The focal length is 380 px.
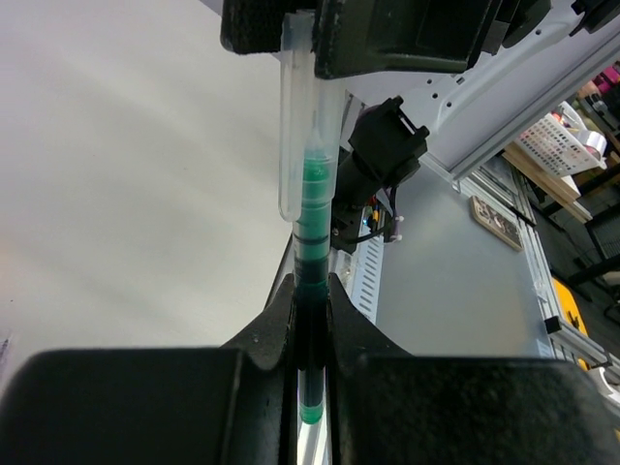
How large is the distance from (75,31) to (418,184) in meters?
0.558

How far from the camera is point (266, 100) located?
1.885 ft

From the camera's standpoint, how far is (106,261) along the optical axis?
31.0 centimetres

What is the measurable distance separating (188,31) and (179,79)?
12.5 centimetres

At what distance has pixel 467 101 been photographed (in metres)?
0.414

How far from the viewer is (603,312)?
3088 mm

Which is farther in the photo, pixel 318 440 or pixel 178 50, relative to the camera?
pixel 178 50

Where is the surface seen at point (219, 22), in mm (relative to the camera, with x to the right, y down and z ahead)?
(-158, -349, 621)

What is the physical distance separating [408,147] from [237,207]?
0.666 feet

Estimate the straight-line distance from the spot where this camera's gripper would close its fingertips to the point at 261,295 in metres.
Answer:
0.237

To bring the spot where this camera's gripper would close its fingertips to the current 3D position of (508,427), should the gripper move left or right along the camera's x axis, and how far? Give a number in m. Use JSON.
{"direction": "right", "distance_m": 0.017}

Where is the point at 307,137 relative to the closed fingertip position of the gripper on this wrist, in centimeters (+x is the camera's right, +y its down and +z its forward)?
(0.0, -3.9, -7.1)

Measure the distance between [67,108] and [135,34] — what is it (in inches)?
7.04

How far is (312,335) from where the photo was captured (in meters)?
0.098

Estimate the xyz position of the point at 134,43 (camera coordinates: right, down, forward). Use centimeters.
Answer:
(-23.0, -24.2, 47.6)

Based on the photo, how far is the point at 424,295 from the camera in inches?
20.79

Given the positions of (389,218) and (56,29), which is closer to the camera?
(56,29)

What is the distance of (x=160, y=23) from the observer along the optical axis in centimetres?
52.9

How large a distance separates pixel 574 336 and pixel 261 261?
609mm

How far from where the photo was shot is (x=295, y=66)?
2.72 inches

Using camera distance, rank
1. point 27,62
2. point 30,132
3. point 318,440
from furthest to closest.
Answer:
point 27,62, point 30,132, point 318,440

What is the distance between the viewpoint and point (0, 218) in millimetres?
283

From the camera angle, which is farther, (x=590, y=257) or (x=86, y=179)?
(x=590, y=257)

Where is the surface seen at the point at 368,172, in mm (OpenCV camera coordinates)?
(67, -77, 479)

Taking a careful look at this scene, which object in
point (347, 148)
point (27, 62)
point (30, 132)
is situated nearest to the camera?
point (30, 132)

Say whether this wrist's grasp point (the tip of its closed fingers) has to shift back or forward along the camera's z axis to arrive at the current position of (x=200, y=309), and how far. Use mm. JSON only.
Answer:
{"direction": "forward", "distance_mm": 184}

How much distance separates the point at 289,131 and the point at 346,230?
41.8 centimetres
